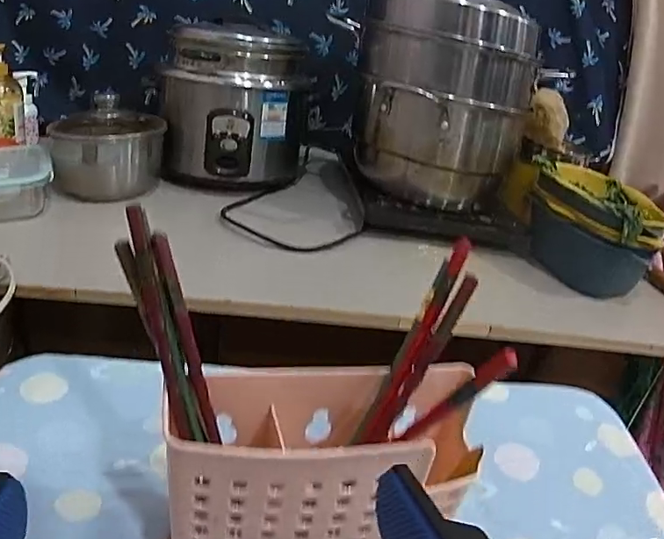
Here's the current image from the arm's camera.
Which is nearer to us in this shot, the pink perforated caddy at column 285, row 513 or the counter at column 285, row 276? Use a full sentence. Between the pink perforated caddy at column 285, row 513 and the counter at column 285, row 276, the one more in the foreground is the pink perforated caddy.
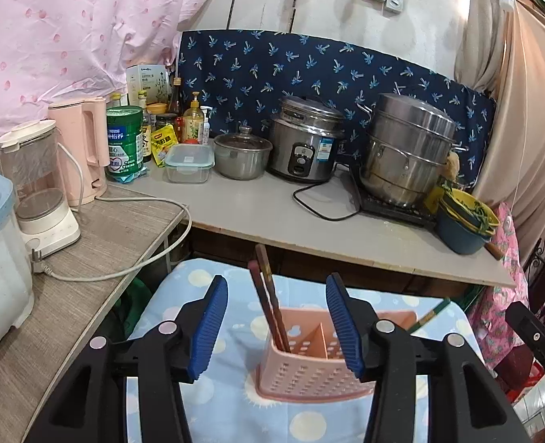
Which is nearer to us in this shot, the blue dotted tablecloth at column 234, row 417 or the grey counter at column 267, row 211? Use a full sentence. Between the blue dotted tablecloth at column 234, row 417 and the grey counter at column 267, row 211, the one more in the foreground is the blue dotted tablecloth.
